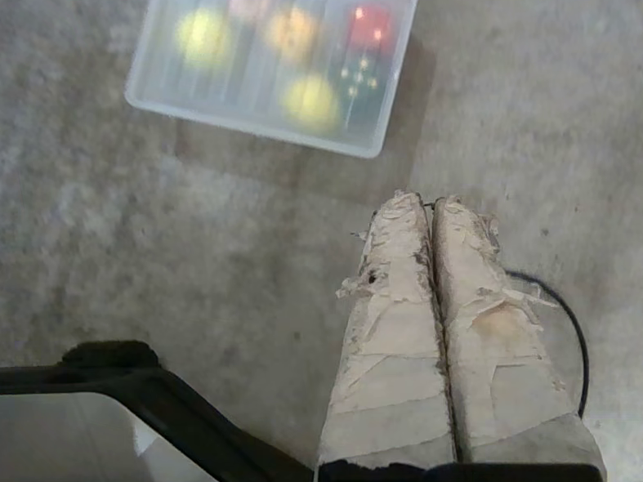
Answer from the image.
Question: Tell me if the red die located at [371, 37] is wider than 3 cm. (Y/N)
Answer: Y

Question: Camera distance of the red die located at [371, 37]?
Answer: 52.7 cm

